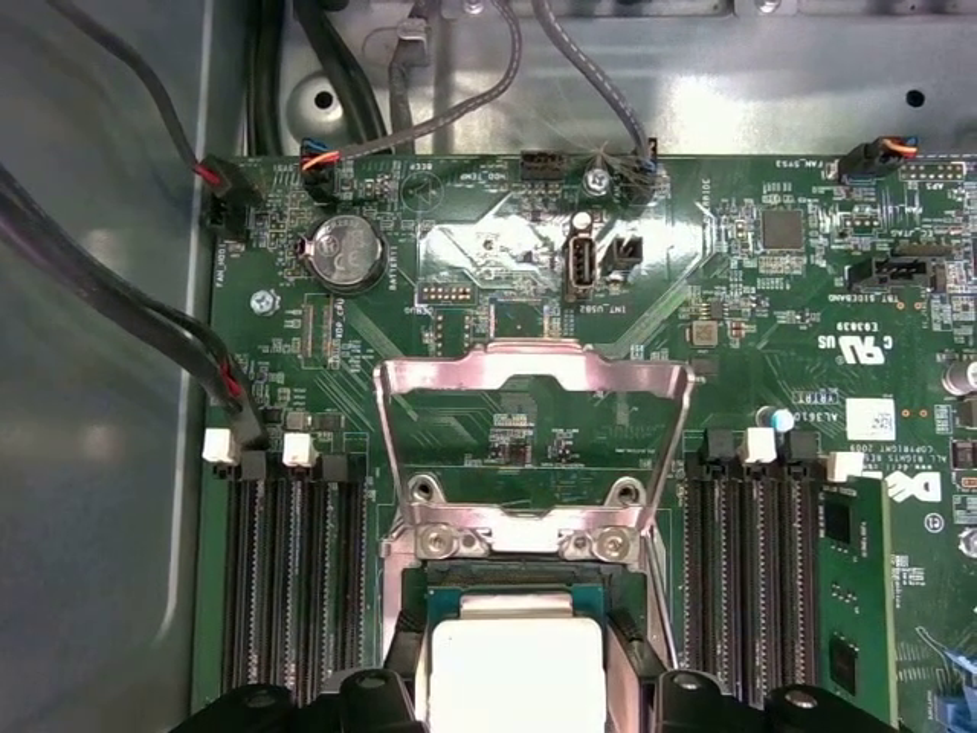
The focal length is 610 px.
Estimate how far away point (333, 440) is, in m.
0.168
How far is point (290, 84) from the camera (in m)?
0.196
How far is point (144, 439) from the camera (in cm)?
14.8
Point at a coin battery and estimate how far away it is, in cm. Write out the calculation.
Position in the image: (347, 249)
Endpoints: (317, 224), (375, 282)
Size in the image = sqrt((375 - 317)^2 + (282 - 224)^2) = 82 px
True size ≈ 2.3 cm
Distance = focal length * true size / size in the image = 610 * 2.3 / 82 = 17.1 cm
